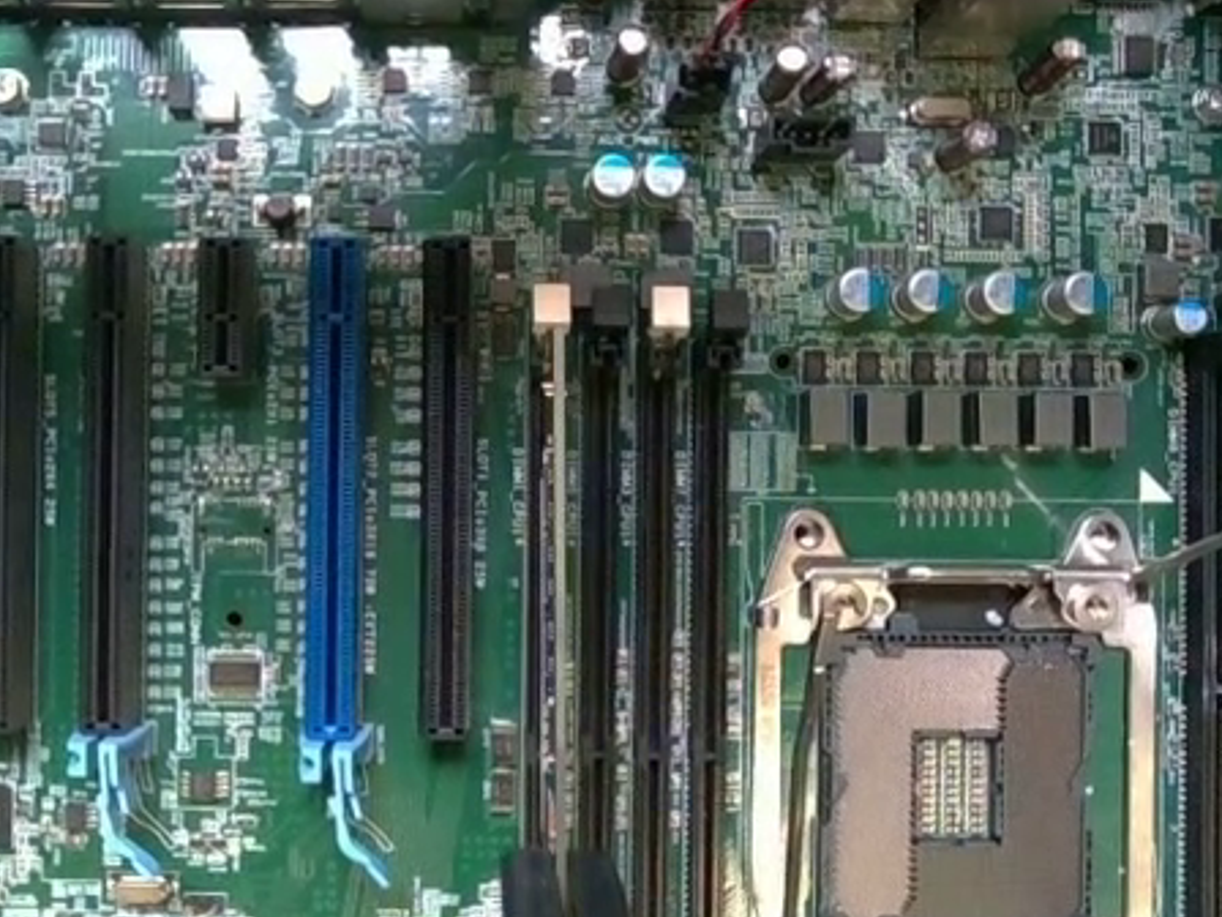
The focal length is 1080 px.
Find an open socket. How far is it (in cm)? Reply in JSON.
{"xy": [953, 773], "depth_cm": 20.0}
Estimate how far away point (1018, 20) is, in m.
0.186
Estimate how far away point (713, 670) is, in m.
0.200
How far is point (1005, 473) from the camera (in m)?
0.202
